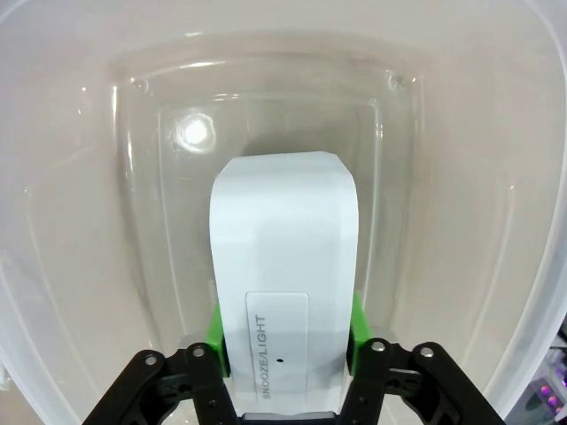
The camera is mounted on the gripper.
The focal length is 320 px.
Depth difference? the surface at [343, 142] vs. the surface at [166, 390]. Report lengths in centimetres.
7.0

